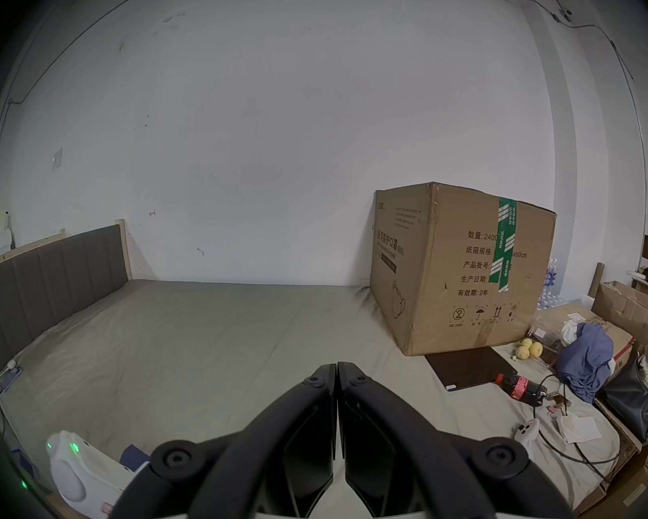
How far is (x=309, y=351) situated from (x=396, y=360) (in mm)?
260

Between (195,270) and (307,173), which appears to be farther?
(195,270)

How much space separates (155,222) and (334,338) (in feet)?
3.922

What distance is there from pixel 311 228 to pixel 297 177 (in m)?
0.263

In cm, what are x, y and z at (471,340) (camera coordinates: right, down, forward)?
(47.7, 26.4, 60.0)

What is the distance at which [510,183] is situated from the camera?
105.2 centimetres

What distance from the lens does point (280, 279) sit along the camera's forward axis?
1188mm

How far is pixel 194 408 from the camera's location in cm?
38.6

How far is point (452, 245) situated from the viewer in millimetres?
524

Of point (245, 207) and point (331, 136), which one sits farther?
point (245, 207)

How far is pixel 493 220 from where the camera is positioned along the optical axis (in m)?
0.505

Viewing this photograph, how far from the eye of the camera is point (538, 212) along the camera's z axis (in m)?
0.495

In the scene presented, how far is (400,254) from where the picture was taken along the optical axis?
724 millimetres

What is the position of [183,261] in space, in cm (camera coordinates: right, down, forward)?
(-81.2, 0.3, 115.1)

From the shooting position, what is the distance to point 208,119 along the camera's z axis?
3.167ft

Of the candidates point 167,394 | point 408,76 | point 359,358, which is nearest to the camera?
point 167,394

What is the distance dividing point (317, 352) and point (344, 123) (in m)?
1.019

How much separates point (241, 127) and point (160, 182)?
557 mm

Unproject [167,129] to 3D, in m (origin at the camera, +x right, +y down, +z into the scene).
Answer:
(-0.908, -0.741, 0.961)

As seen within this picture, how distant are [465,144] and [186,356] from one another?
1.580 metres

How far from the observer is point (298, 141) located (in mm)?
1015

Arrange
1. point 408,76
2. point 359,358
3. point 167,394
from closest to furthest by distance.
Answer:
1. point 167,394
2. point 359,358
3. point 408,76

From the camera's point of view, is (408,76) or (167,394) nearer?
(167,394)
